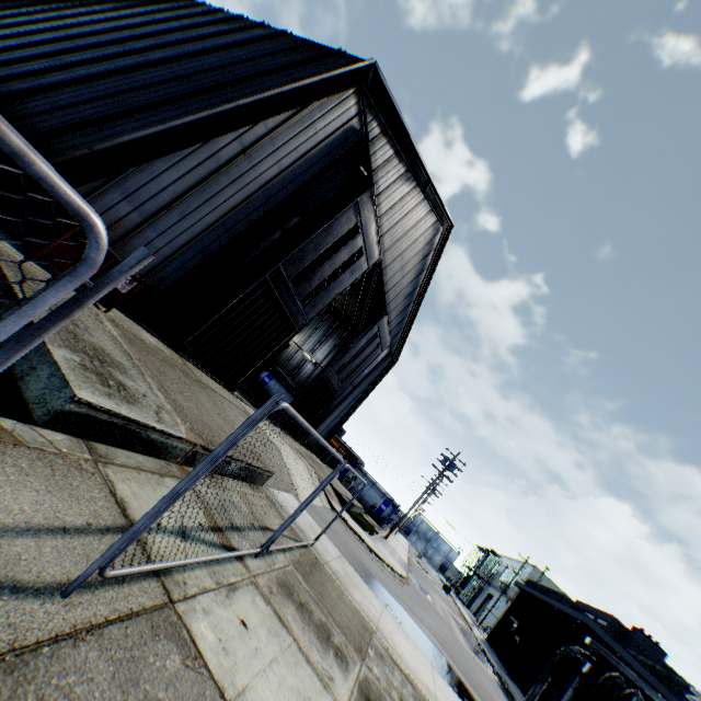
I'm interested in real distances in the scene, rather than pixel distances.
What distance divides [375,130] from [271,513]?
13698 mm

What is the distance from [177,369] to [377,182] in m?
11.3

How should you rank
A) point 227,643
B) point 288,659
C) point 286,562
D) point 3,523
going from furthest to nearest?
point 286,562 > point 288,659 > point 227,643 > point 3,523

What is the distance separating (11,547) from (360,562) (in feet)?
46.1

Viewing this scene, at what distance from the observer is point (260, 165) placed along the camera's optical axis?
10969 mm

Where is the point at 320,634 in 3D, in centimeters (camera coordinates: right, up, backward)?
(-49, -462, -570)

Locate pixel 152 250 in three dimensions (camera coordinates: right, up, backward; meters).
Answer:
(-5.74, 2.91, -10.17)

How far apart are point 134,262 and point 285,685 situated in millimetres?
4858

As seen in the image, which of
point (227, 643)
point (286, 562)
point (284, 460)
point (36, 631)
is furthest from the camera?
point (284, 460)

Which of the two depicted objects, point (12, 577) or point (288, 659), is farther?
point (288, 659)

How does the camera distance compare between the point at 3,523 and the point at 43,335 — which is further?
the point at 3,523

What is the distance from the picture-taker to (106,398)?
473cm

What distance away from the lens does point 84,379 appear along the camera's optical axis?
462cm

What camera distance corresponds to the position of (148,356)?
340 inches

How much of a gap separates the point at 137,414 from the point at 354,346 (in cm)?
1879

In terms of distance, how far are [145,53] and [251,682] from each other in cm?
1648

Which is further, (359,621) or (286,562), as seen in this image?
(359,621)

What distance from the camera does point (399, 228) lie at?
19.0m

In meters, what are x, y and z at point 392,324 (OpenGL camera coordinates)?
(3.19, 1.95, -26.53)

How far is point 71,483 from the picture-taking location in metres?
3.71

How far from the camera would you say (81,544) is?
319 centimetres

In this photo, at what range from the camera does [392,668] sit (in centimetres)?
716

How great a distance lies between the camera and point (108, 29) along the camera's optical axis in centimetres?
1272
